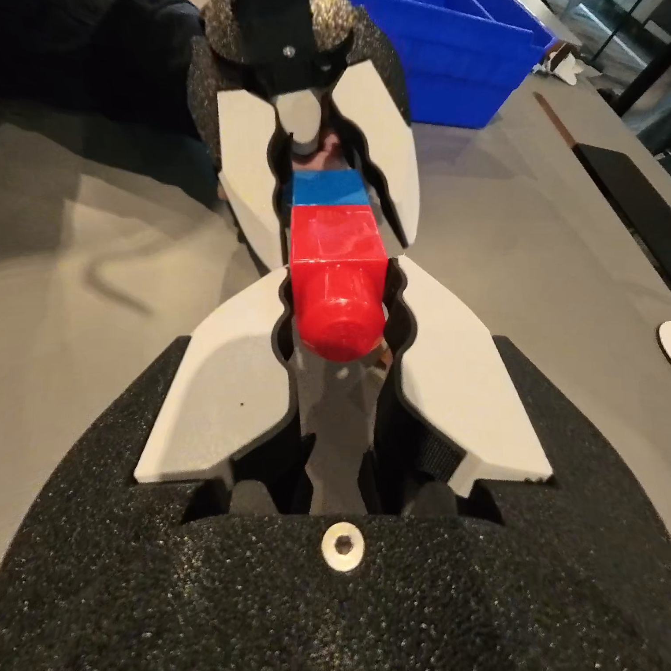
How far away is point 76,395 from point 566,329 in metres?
0.324

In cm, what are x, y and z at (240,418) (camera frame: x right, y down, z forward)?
(-1.9, 1.6, 7.3)

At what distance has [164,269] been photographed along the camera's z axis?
0.698 feet

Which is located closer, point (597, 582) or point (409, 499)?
point (597, 582)

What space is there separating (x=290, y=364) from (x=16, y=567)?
154 mm

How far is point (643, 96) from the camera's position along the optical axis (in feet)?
6.339

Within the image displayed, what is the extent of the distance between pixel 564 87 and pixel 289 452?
0.745m

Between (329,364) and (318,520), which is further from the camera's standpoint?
(329,364)

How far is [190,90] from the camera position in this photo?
0.159m

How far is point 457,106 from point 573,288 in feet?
0.737

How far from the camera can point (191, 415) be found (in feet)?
0.241

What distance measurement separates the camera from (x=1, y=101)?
237mm

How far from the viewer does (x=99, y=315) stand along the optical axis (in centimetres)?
19.1

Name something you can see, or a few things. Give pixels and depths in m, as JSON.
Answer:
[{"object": "short blue stretch", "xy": [329, 188], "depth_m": 0.145}, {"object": "red mega block", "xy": [334, 244], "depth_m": 0.115}]

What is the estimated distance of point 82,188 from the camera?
222mm

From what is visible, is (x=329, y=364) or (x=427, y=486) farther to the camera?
(x=329, y=364)

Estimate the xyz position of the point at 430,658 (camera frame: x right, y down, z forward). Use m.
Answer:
(0.011, 0.035, 0.043)

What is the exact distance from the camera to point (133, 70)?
221mm
